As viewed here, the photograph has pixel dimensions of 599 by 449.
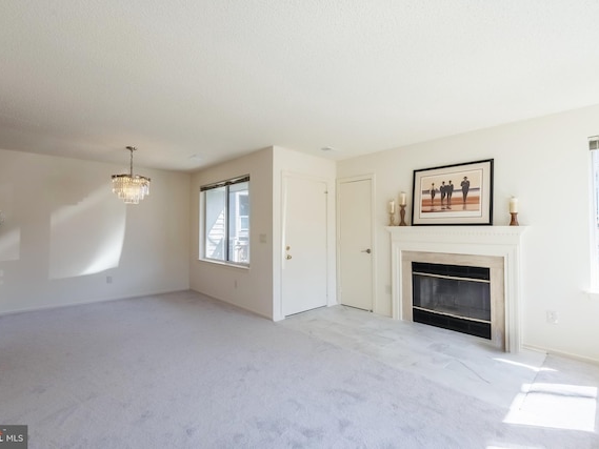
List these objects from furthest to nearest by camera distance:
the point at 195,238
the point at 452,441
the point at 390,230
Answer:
the point at 195,238
the point at 390,230
the point at 452,441

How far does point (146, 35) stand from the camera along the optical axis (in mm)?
1825

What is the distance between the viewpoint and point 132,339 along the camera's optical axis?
3.46 metres

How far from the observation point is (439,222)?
3.94 m

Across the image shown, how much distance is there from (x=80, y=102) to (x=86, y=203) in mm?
2923

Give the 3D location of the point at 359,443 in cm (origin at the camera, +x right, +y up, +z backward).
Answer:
(36, -130, -182)

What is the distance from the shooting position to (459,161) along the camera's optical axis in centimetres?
382

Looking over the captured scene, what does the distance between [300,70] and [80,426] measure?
9.35ft

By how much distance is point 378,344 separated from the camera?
11.0 ft

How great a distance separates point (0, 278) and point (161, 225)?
2429 millimetres

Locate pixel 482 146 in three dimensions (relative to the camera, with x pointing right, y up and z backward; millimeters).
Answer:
(2152, 916, -3639)

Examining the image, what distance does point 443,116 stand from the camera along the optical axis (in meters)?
3.21

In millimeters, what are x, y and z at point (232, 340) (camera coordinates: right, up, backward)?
(-772, -1324, -3455)

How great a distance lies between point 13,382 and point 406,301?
4223 millimetres

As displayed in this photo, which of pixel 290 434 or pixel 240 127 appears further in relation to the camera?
pixel 240 127

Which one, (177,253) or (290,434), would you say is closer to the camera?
(290,434)

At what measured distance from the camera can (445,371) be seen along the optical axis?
8.97 feet

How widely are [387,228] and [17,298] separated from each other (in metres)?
5.60

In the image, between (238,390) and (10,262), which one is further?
(10,262)

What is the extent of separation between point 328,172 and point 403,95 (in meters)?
2.41

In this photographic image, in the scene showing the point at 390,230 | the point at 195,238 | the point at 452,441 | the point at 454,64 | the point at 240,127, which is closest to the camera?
the point at 452,441

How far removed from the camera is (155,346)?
10.7 feet

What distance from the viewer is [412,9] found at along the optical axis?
1.66 m
